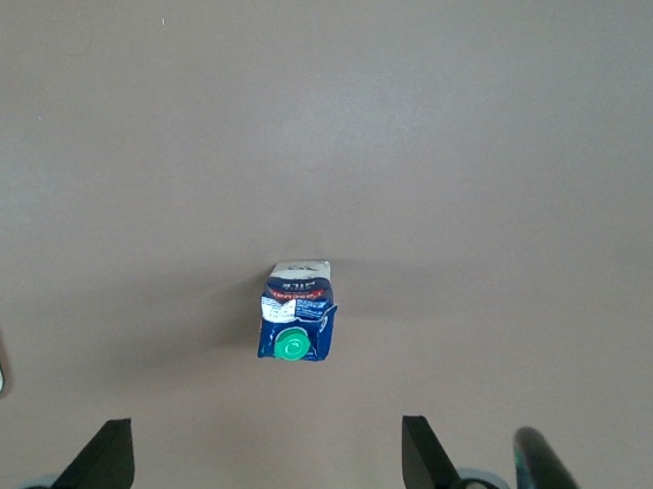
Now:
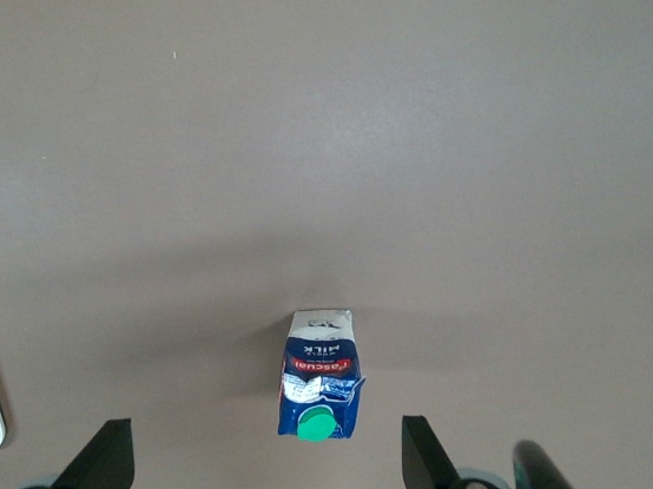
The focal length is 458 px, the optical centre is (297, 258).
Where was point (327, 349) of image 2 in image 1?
[303, 285]
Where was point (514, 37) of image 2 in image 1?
[475, 5]
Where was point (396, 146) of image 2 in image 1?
[369, 107]
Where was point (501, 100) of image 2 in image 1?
[465, 64]
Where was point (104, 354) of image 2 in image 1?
[97, 305]
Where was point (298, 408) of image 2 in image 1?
[275, 328]
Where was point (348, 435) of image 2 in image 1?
[322, 358]
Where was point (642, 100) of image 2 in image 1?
[593, 64]
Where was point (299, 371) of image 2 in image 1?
[276, 298]
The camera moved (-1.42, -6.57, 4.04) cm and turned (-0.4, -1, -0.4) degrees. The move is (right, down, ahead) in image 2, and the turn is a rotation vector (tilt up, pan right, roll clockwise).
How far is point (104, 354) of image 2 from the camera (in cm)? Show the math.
In image 1: (97, 305)
Lens distortion: small
With the camera's turn undone = (97, 305) rotated by (0.4, 1, 0.4) degrees = (106, 300)
Parallax in y = 300 − 354 = -54 px
Pixels from centre = 300 − 258 = 42 px
Depth = (focal length × move down − pixels from centre × move ahead) ÷ parallax = (458 × (-6.57) − 42 × 4.04) ÷ (-54) = (-3009.06 − 169.68) ÷ (-54) = -3178.74 ÷ (-54) = 58.9 cm
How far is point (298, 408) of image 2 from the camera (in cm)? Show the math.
In image 1: (275, 328)
Lens distortion: small
With the camera's turn undone = (275, 328) rotated by (0.4, 1, 0.4) degrees = (283, 325)
Parallax in y = 325 − 408 = -83 px
Pixels from centre = 325 − 258 = 67 px
Depth = (focal length × move down − pixels from centre × move ahead) ÷ parallax = (458 × (-6.57) − 67 × 4.04) ÷ (-83) = (-3009.06 − 270.68) ÷ (-83) = -3279.74 ÷ (-83) = 39.5 cm
